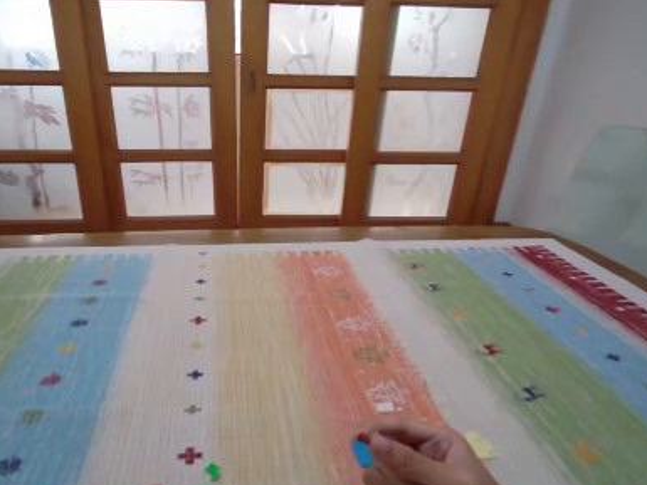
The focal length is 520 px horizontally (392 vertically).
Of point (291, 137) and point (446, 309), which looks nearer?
point (446, 309)

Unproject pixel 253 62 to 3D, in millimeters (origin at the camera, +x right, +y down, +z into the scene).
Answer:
(-287, -987, 2058)

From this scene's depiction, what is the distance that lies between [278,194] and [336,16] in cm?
106.0

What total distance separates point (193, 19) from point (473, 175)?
1.594 m

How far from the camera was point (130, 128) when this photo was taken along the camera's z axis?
7.195ft

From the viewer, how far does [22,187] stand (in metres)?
2.310

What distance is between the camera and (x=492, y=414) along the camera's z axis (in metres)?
0.557

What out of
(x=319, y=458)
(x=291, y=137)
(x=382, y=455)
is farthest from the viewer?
(x=291, y=137)

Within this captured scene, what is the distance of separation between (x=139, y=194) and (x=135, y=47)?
0.881 m

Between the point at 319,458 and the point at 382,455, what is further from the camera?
the point at 319,458

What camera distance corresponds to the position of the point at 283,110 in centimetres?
228.0

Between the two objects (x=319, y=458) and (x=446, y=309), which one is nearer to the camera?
(x=319, y=458)

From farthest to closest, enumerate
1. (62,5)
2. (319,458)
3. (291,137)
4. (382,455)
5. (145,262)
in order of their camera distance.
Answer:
1. (291,137)
2. (62,5)
3. (145,262)
4. (319,458)
5. (382,455)

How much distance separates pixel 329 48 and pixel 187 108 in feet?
2.285

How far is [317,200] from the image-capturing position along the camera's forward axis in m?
2.597

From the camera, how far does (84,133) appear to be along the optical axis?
2.133 m

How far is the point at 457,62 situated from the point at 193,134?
48.01 inches

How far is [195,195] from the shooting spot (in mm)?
2478

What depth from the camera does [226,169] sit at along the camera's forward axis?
243.0cm

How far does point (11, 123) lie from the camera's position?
2.062 metres

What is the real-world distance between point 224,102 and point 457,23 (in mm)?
1062

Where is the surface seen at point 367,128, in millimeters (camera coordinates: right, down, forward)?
(194, -674, 2285)

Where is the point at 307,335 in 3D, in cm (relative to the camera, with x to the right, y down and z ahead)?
(-2.1, 15.0, 66.3)
